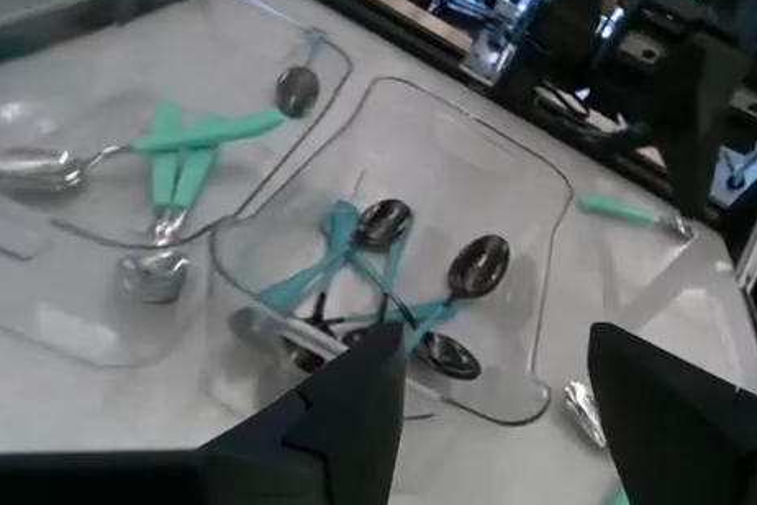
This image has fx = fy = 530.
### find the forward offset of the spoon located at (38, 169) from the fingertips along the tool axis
The spoon located at (38, 169) is 20.7 cm ahead.

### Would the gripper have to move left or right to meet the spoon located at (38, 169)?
Left!

